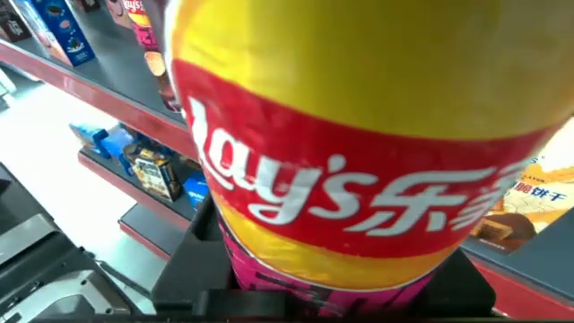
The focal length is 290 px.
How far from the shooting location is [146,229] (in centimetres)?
125.9

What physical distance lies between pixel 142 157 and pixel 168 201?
15.3 cm

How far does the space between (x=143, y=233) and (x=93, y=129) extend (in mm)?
531

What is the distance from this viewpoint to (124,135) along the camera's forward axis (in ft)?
2.954

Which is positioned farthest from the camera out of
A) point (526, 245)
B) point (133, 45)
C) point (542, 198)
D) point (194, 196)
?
point (194, 196)

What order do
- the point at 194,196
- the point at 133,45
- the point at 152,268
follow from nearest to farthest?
the point at 133,45, the point at 194,196, the point at 152,268

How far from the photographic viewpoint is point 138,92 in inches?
19.45

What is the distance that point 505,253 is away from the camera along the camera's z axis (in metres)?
0.293

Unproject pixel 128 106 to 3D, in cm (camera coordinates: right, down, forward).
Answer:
(-25.6, -8.9, 47.7)

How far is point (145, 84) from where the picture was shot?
507 millimetres

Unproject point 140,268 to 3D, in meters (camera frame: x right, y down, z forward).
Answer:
(-0.648, 0.481, 1.303)

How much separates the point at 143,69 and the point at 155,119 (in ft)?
0.484

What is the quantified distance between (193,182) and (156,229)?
668mm

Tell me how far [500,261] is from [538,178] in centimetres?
11.6

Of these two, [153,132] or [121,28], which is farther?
[121,28]

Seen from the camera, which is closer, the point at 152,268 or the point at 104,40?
the point at 104,40

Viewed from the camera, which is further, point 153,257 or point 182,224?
point 153,257

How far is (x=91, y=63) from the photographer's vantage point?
22.16 inches

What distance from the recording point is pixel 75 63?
55.2 cm

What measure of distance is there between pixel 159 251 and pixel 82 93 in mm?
868

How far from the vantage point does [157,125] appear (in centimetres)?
45.9

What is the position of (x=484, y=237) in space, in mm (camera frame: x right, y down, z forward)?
(199, 76, 291)

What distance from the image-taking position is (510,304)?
0.962 ft
